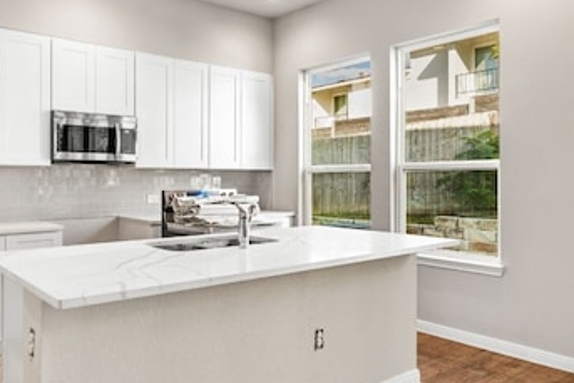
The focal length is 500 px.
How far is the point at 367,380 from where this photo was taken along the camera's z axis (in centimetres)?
289

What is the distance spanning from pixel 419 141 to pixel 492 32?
3.19ft

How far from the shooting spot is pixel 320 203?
5.35 metres

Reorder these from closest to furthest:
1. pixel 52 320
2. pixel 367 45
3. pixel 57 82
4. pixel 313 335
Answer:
pixel 52 320, pixel 313 335, pixel 57 82, pixel 367 45

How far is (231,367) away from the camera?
2.18 m

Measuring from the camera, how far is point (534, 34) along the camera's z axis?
12.3 ft

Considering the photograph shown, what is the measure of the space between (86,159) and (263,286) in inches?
90.1

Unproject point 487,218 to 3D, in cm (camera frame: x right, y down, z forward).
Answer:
(146, 20, 412)

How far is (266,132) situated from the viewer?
5488mm

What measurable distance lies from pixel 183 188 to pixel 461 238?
8.18 feet

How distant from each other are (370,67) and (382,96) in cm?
35

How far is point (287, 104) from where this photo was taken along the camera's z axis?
545cm

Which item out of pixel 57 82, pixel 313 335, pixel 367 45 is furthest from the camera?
pixel 367 45

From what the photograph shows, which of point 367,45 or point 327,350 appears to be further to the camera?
point 367,45

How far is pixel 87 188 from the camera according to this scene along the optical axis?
4.20m

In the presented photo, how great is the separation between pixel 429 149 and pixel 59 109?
306 centimetres

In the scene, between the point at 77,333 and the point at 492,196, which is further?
the point at 492,196

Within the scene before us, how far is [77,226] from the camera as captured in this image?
410cm

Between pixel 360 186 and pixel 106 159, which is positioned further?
pixel 360 186

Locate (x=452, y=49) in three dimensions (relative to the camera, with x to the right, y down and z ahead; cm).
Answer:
(128, -114, 431)

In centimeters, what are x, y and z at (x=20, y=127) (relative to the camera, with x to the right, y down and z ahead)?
(-204, -49, 355)

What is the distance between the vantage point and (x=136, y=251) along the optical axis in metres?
2.26

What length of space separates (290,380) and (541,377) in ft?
6.23
